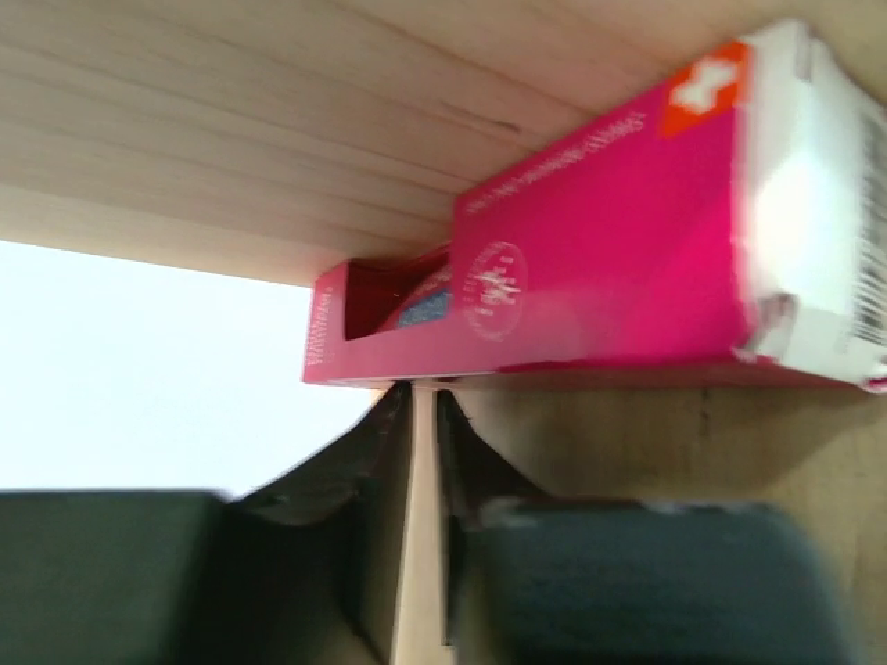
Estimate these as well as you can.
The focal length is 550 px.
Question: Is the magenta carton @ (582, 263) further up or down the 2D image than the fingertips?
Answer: up

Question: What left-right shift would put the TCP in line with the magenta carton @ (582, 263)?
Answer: right by 1.0 in

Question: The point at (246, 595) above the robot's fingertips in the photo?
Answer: no

